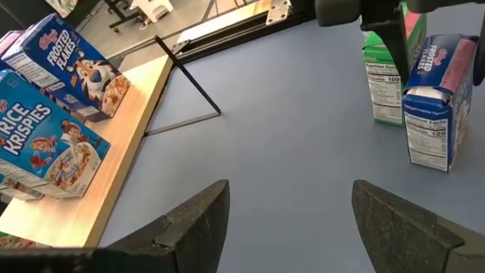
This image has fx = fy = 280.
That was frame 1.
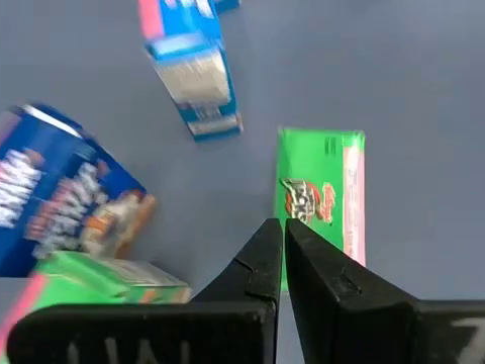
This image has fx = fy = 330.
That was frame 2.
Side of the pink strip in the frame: left.
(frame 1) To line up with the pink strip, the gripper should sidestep right.
